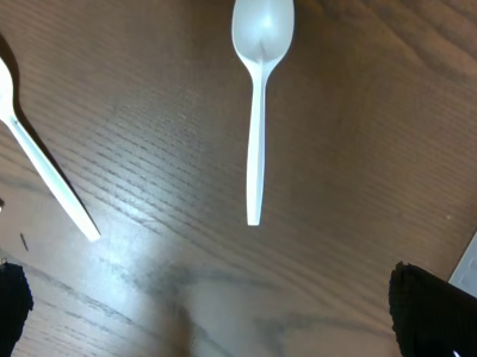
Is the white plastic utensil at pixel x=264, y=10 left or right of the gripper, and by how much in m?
Right 0.037 m
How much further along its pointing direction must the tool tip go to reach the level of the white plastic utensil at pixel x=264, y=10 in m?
0.176 m
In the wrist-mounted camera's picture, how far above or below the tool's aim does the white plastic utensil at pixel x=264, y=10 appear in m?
Up 0.045 m
